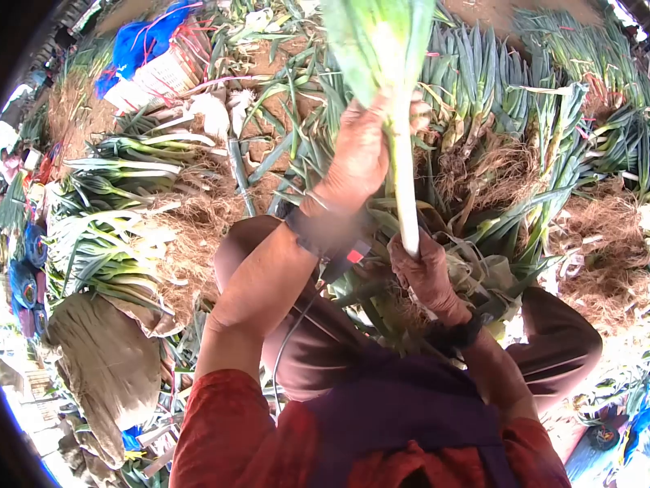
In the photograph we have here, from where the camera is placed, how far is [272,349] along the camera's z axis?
0.33 metres

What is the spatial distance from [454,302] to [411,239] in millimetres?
110

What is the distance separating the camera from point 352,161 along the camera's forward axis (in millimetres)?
245

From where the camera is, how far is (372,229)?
1.950 feet

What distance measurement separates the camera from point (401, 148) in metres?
0.26

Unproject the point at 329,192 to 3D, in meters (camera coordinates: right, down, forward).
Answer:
(0.005, -0.053, 0.258)

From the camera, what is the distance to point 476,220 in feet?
1.93

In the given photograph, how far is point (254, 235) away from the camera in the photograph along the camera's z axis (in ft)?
1.11

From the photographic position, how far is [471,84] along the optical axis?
0.61 m

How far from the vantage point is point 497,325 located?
0.48m

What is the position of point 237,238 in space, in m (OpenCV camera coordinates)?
(-0.125, -0.009, 0.343)

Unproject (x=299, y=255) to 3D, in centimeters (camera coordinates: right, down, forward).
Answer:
(-2.7, 1.3, 26.5)

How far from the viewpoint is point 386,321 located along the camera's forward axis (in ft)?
1.79

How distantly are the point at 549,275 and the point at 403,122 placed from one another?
0.94m

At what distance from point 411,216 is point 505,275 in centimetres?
40.4

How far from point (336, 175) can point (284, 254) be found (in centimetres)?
9.8
